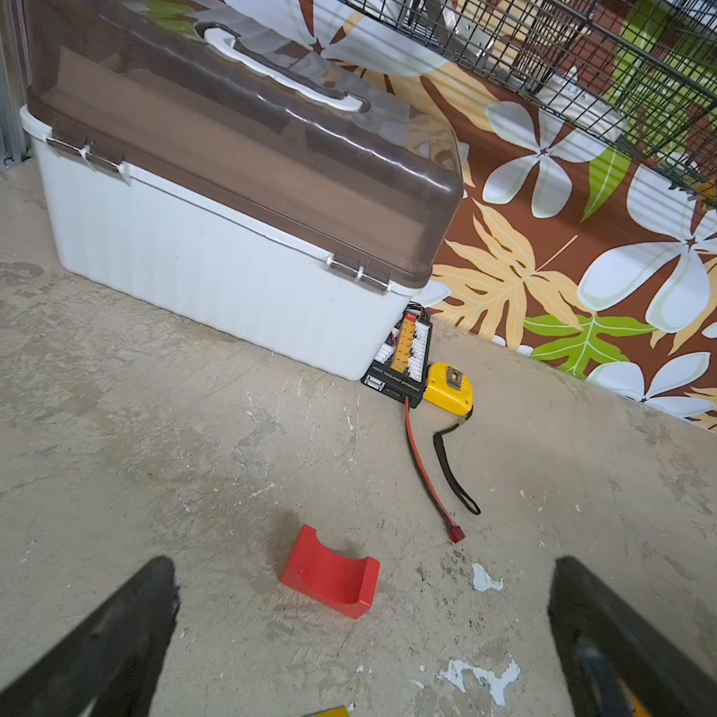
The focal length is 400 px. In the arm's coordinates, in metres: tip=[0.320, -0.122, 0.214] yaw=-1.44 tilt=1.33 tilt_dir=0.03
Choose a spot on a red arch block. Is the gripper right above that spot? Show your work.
Red arch block: at (331, 580)
Where the gripper would land: below the picture
Gap right in the picture: about 0.056 m
Gap up in the picture: about 0.075 m
Picture right, in the arm's axes = (cos(yaw), sin(yaw)) = (cos(-1.44), sin(-1.44)) = (0.130, -0.991)
Picture up, in the arm's axes = (-sin(yaw), cos(yaw)) = (0.991, 0.130)
Move = gap right * picture right + gap up * picture up = 0.056 * (0.130, -0.991) + 0.075 * (0.991, 0.130) = (0.082, -0.046) m
Target = tip + move = (0.320, -0.122) + (0.082, -0.046) = (0.402, -0.168) m
Length of the move = sqrt(0.082^2 + (-0.046)^2) = 0.094 m
Lined up (within 0.02 m)? 0.094 >= 0.02, so no
